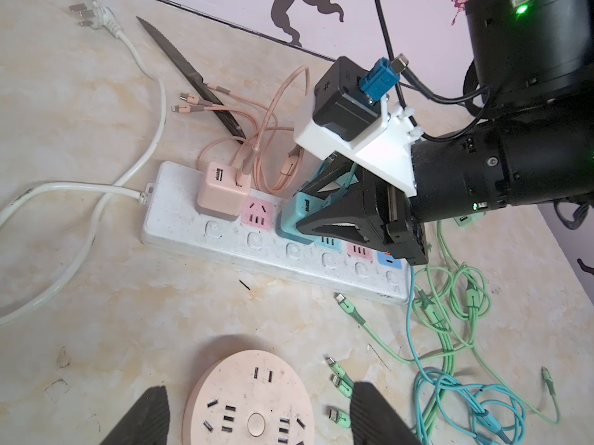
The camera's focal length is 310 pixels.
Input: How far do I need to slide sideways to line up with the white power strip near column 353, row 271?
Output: 10.5 centimeters right, more or less.
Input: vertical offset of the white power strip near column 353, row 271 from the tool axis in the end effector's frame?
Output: Shift 10.3 centimeters down.
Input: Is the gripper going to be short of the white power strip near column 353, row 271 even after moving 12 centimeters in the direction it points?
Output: Yep
